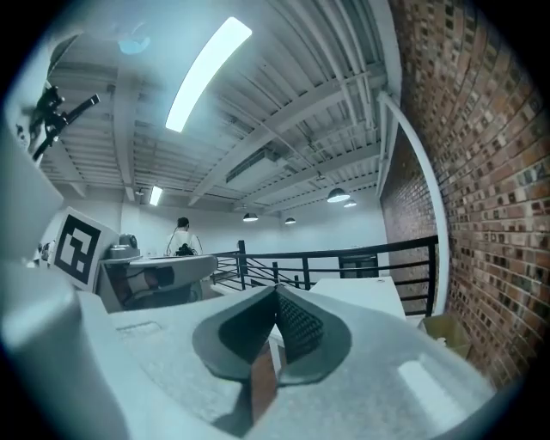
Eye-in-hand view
Which is closest to the camera between pixel (376, 165) and pixel (352, 119)?
pixel (352, 119)

the depth at pixel (211, 291)?
about 9.5ft

Can you tell how far pixel (247, 173) is from the camera?
about 8.7ft

checking depth order, pixel (249, 202) or pixel (244, 134) nearer the camera?
pixel (244, 134)

Q: distance between pixel (352, 119) and pixel (247, 173)?
about 7.0ft

How far off is pixel (378, 137) from whoever took this picture?
about 6.8ft

What is the direct line distance between pixel (244, 134) and pixel (249, 202)?
about 9.5ft

Determine the distance from pixel (378, 137) to pixel (211, 291).
about 17.5ft

